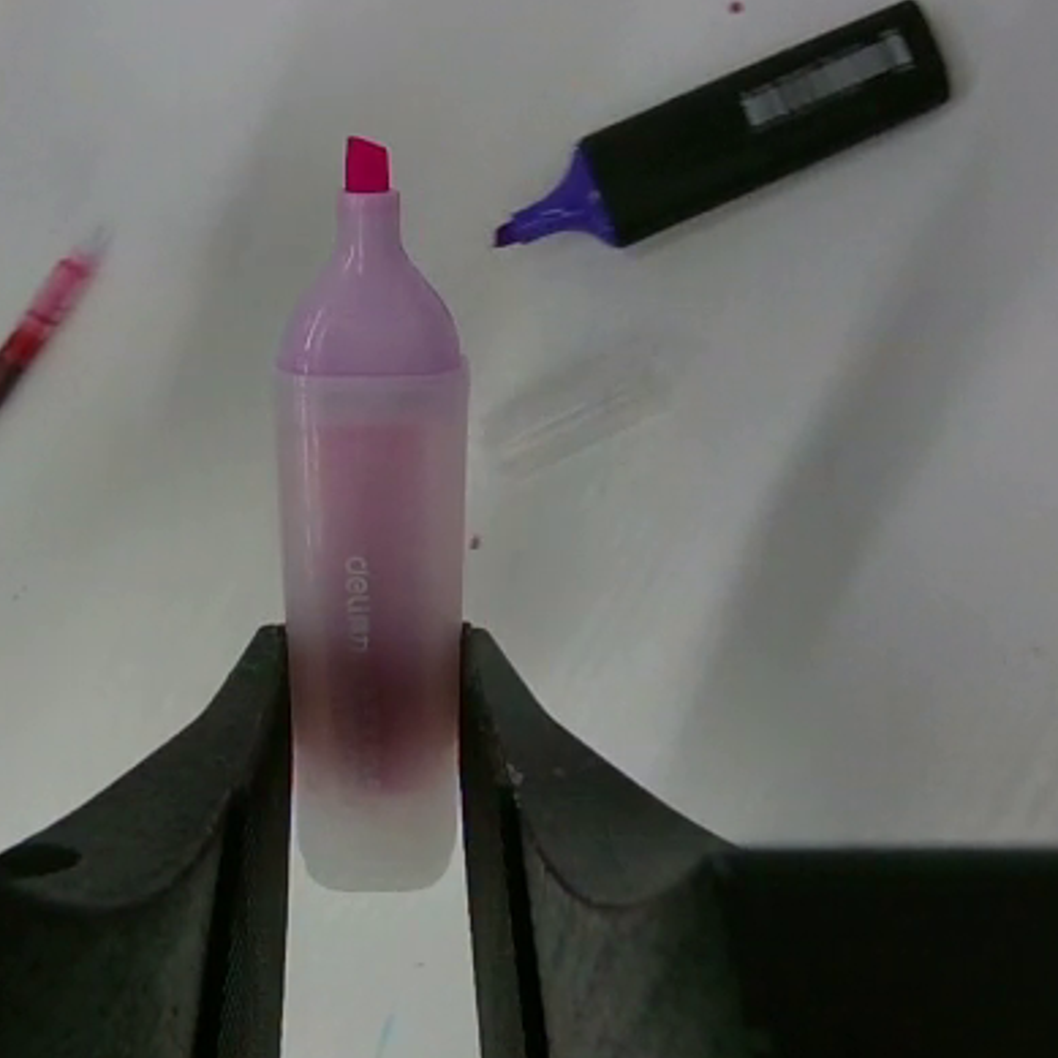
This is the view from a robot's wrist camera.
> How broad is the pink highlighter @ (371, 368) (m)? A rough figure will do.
0.02 m
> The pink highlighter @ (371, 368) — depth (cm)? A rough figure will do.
12 cm
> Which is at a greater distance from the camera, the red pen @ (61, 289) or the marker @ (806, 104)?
the red pen
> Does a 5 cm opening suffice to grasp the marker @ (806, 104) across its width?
yep
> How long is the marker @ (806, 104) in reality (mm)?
99 mm
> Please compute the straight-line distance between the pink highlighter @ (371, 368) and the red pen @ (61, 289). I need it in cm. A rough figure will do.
22 cm
